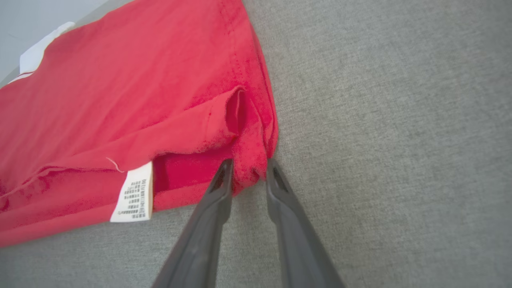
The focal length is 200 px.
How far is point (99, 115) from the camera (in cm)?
16.5
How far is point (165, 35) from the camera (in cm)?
16.3
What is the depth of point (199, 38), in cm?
14.6
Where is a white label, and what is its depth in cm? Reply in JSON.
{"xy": [134, 193], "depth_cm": 11.6}
